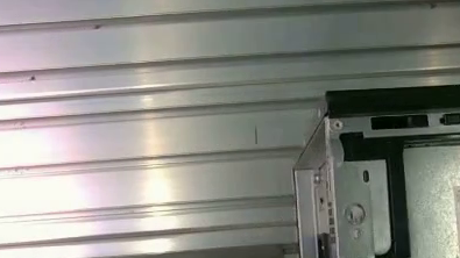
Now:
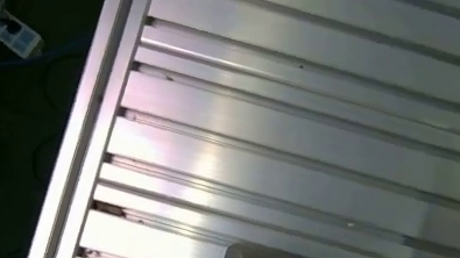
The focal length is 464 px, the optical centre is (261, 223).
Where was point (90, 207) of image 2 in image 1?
out of view
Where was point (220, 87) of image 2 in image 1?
out of view
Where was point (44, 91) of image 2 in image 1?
out of view
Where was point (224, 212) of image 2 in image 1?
[2, 243]
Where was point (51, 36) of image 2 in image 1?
out of view
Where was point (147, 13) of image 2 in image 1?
out of view
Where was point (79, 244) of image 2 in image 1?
out of view
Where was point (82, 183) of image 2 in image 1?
out of view
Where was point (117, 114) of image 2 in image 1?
out of view
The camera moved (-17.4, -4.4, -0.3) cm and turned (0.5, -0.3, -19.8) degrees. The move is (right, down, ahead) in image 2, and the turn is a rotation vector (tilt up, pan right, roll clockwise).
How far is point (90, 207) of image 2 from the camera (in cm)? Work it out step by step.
Same point in image 1: out of view, so can't triangulate
Depth by eye: about 38.0 cm
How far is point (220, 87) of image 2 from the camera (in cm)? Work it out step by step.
Same point in image 1: out of view, so can't triangulate
Depth by eye: about 38.8 cm
